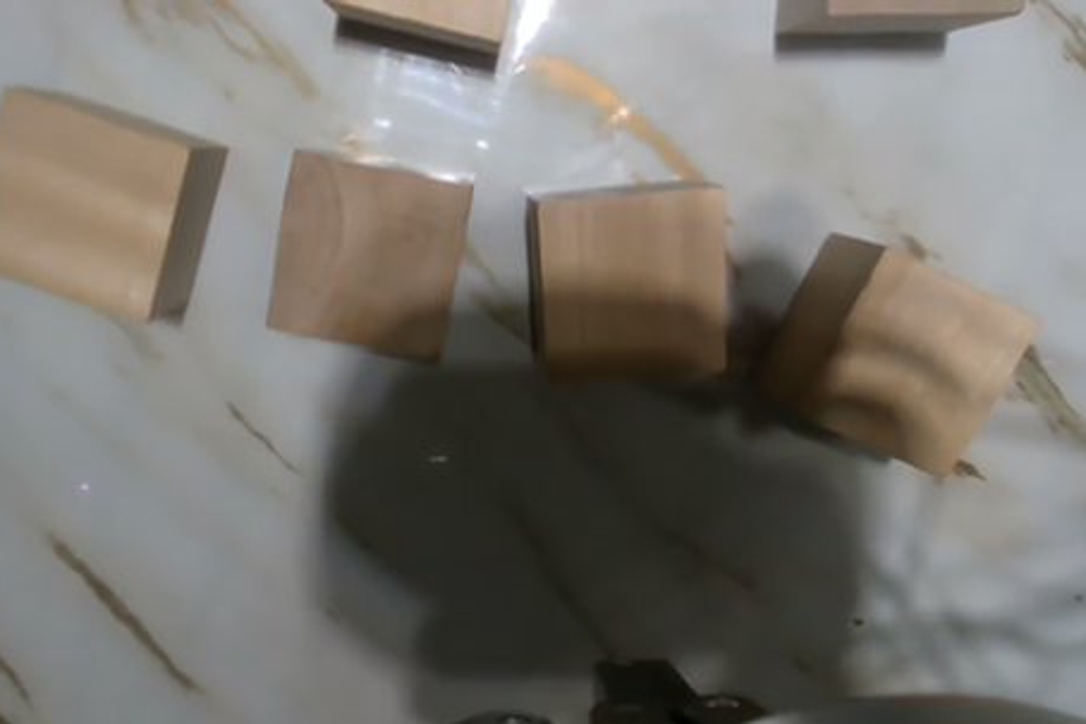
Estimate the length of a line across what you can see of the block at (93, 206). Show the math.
Physical size: about 6.1 cm
Edges: (66, 296), (121, 113)
Size in the image = sqrt((121 - 66)^2 + (296 - 113)^2) = 191 px
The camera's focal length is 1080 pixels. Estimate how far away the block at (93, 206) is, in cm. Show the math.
Distance = focal length * physical size / size in the image = 1080 * 6.1 / 191 = 34.5 cm
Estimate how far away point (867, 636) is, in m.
0.44
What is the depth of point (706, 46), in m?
0.38
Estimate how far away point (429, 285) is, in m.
0.35
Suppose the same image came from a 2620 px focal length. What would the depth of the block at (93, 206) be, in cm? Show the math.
Distance = focal length * physical size / size in the image = 2620 * 6.1 / 191 = 83.7 cm
